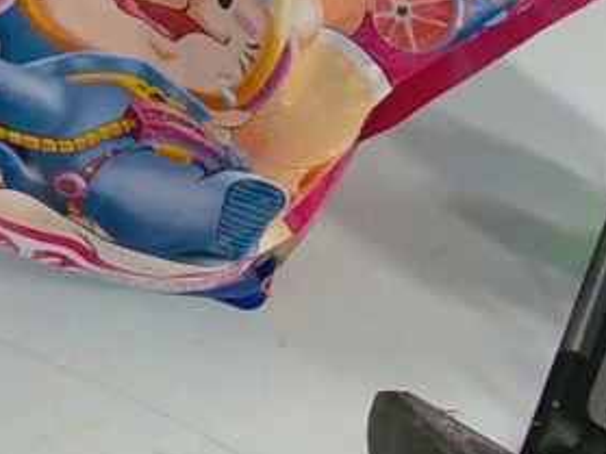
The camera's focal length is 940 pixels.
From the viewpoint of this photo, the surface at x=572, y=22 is 580 millimetres away.
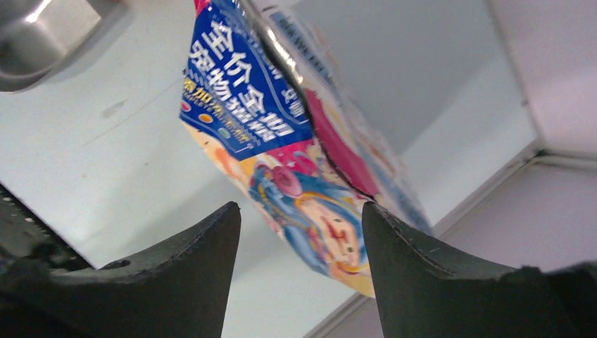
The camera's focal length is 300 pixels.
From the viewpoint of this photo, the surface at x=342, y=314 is 523 millimetres away.
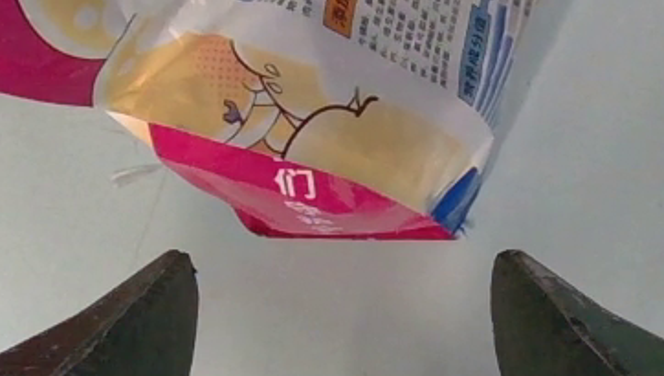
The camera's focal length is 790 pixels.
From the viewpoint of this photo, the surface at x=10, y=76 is 168 millimetres away.
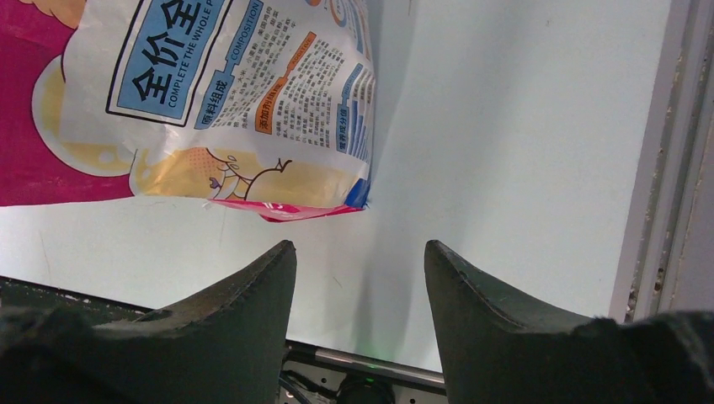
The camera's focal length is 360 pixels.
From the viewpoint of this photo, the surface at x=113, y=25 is 131 millimetres away.
